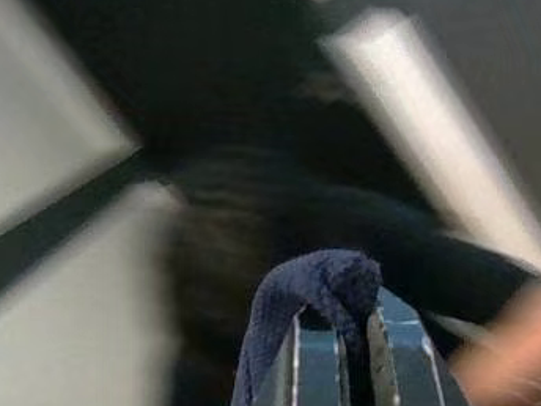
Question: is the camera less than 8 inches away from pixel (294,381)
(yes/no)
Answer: yes

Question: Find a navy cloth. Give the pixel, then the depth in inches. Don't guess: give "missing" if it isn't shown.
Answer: (321,280), 4 inches

